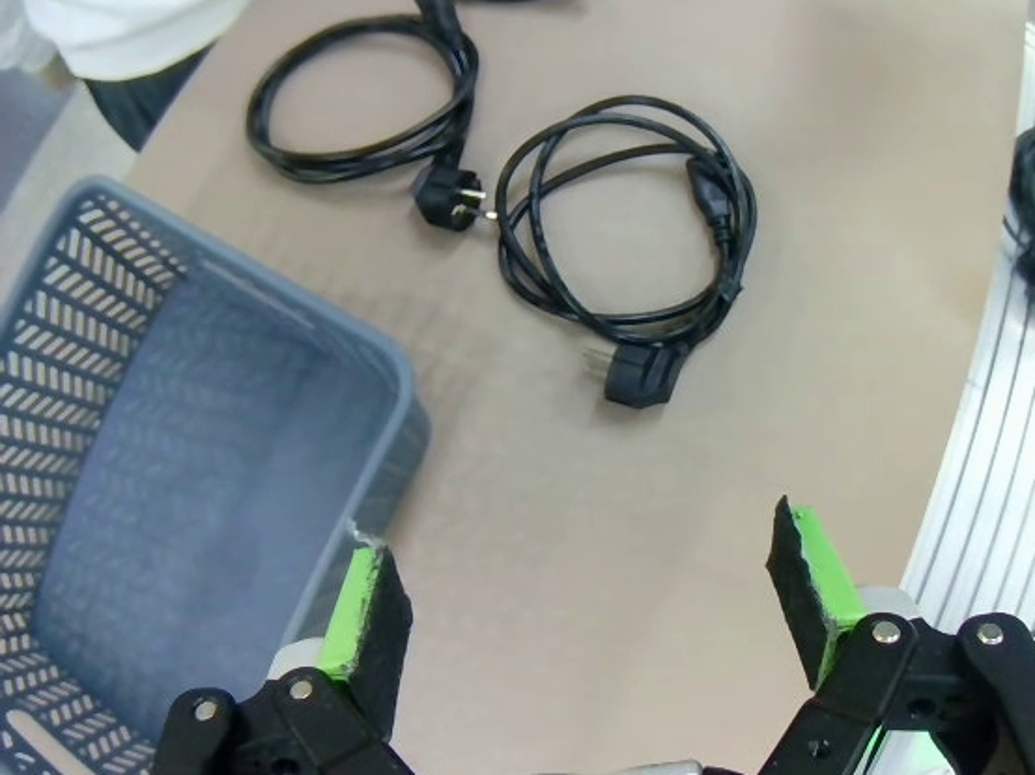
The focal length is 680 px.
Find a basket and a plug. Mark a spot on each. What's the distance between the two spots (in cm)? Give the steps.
Basket: pixel (210, 430), depth: about 36.4 cm
Plug: pixel (445, 191), depth: about 37.7 cm
Offset across the image: about 20.3 cm
Depth offset = 37.7 - 36.4 = 1.3 cm
Straight-line distance = sqrt(offset across the image^2 + depth offset^2) = sqrt(20.3^2 + 1.3^2) = 20.3 cm
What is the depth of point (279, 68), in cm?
40.7
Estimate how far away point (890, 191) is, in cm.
44.0
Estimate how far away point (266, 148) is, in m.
0.389
